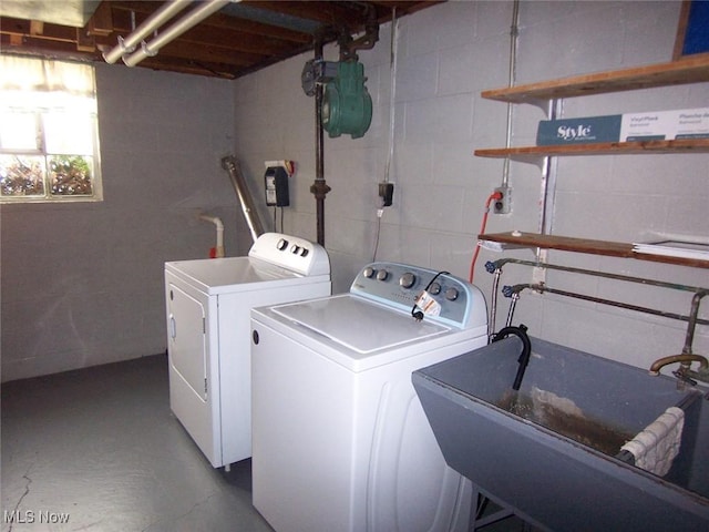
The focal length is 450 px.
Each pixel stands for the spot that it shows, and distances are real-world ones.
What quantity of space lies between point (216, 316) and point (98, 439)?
1.17 metres

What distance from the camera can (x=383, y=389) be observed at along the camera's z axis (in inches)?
55.8

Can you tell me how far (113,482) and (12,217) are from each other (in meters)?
1.96

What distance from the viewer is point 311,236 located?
305 centimetres

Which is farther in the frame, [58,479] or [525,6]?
[58,479]

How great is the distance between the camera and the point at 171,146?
3557 millimetres

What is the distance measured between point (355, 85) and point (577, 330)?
1.59 m

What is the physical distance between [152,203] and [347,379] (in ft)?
9.15

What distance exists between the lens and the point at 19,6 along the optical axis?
6.52 feet

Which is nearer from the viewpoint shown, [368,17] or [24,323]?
[368,17]

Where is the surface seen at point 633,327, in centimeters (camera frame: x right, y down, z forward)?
(94, 21, 153)

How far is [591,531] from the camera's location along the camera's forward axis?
1.13 meters

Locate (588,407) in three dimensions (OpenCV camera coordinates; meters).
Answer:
(0.78, 0.47, 1.51)

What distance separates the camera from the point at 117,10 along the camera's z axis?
7.98 feet

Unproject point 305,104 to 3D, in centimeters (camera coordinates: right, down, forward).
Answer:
(-32, -105, 296)

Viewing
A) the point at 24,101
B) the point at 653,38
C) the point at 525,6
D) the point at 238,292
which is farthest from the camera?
the point at 24,101

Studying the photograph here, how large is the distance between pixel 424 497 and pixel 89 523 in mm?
1412

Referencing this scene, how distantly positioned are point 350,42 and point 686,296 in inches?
75.9

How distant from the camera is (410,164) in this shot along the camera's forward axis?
2.26m

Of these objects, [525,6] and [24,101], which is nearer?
[525,6]

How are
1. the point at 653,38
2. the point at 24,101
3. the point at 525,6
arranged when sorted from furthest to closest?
1. the point at 24,101
2. the point at 525,6
3. the point at 653,38

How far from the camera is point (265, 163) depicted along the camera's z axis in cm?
342

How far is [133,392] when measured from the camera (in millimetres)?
3066
